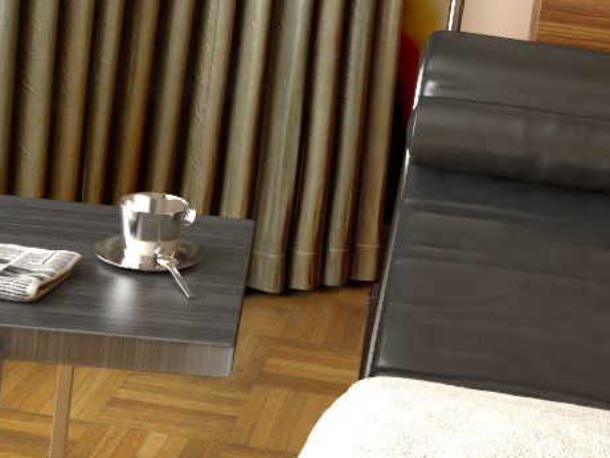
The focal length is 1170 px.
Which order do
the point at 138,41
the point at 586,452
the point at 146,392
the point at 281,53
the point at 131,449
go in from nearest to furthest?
the point at 586,452 → the point at 131,449 → the point at 146,392 → the point at 138,41 → the point at 281,53

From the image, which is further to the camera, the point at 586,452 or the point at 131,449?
the point at 131,449

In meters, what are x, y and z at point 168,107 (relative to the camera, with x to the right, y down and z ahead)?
(-0.32, -0.29, 2.80)

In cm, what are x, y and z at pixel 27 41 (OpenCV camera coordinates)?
(-58, -39, 247)

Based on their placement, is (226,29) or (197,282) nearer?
(197,282)

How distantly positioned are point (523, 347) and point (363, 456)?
729mm

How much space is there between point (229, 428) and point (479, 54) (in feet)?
2.86

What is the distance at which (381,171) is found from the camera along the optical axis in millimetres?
3111

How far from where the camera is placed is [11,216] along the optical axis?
1.83 meters

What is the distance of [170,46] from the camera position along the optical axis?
276 centimetres

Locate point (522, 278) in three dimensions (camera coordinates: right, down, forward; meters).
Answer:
(0.37, 0.09, 2.03)

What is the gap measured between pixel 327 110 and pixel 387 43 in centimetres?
25

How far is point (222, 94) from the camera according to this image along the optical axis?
9.34ft

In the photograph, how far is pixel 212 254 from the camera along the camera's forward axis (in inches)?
69.4

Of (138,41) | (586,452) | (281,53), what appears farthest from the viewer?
(281,53)

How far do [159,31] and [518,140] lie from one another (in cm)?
105

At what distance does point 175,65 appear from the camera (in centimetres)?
277

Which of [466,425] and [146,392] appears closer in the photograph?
[466,425]

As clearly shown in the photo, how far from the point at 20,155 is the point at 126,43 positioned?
14.0 inches

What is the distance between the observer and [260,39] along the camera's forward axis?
2.82 m

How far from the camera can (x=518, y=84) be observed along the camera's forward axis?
2216mm

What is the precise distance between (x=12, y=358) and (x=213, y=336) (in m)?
0.23

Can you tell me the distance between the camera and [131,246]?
169 centimetres
